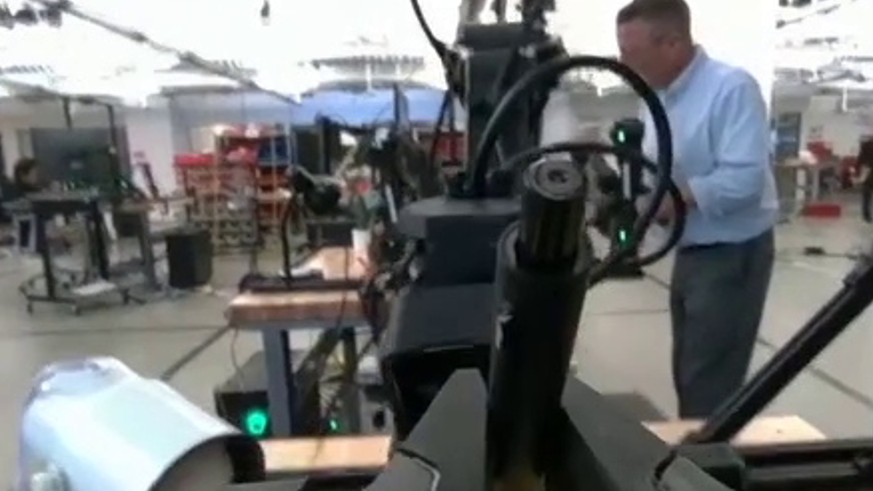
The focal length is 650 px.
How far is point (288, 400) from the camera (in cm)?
166.8
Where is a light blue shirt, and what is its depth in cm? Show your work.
Position in the image: (716, 102)
Edge pixels: (706, 55), (734, 243)
Span in pixels = sqrt((734 - 706)**2 + (243 - 55)**2) = 190 px
Actual span ~ 49.6 cm
Distance from the camera = focal length * actual span / span in pixels = 650 * 49.6 / 190 = 169.7 cm
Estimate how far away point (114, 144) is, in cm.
523.6
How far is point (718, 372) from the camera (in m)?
1.738
